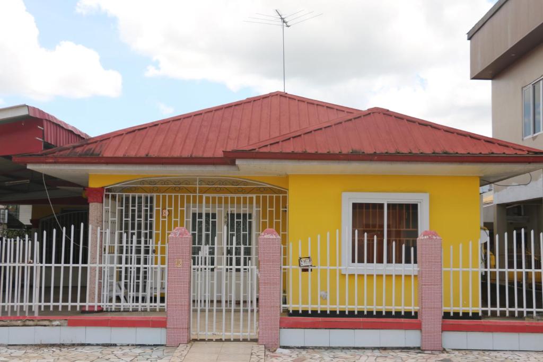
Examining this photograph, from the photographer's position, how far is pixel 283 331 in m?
7.38

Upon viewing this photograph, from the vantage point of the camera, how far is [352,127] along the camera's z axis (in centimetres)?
900

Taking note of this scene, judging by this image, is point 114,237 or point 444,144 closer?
point 444,144

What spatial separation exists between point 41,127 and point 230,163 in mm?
3545

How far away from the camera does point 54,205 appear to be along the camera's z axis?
15.7 meters

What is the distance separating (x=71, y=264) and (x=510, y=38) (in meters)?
11.5

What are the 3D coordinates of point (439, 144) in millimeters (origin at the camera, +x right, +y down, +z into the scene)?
(2655, -577, 8523)

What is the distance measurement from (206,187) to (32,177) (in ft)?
15.6

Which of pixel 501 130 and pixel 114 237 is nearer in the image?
pixel 114 237

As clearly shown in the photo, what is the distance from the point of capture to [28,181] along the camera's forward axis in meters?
12.9

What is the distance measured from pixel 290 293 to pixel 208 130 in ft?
12.6

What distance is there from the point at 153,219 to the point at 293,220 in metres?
2.88

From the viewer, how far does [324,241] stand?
8758 mm

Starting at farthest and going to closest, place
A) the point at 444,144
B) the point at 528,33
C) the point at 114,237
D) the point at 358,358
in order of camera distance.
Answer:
the point at 528,33 > the point at 114,237 > the point at 444,144 > the point at 358,358

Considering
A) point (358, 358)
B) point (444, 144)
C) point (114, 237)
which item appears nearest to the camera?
point (358, 358)

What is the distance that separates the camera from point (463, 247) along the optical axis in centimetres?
878

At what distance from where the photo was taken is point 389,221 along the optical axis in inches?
351

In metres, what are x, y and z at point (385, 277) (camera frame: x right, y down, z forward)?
(1.67, 1.42, 7.92)

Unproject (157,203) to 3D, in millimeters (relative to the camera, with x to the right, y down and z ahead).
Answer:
(-2309, 461, 10922)

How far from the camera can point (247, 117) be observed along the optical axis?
1152cm

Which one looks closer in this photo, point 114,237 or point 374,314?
point 374,314

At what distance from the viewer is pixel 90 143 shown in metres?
9.77

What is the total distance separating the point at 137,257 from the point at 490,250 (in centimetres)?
1208
